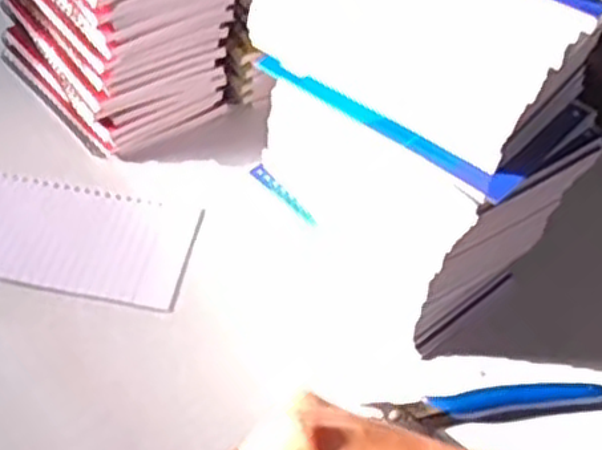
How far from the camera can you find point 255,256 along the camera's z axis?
0.48 m

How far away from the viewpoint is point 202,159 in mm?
550

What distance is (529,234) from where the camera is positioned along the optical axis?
459 mm

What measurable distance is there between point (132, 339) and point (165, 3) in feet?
0.62

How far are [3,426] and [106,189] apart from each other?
15.9 cm

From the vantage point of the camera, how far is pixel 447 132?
377 mm

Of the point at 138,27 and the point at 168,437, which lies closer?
the point at 168,437

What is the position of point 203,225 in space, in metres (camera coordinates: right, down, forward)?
(-0.056, 0.000, 0.509)

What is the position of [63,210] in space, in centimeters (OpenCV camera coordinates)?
(-13.8, -0.8, 50.9)

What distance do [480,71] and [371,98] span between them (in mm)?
59

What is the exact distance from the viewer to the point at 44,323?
457 millimetres

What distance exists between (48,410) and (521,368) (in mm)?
239

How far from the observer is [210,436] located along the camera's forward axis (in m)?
0.41

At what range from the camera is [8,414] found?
42.4cm

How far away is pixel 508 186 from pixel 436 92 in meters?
0.05

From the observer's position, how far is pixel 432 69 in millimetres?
364

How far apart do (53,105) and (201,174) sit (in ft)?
0.36

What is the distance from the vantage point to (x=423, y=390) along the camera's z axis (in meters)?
0.44

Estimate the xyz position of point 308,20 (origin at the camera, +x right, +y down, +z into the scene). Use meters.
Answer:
(0.003, -0.089, 0.386)

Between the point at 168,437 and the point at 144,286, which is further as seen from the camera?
the point at 144,286
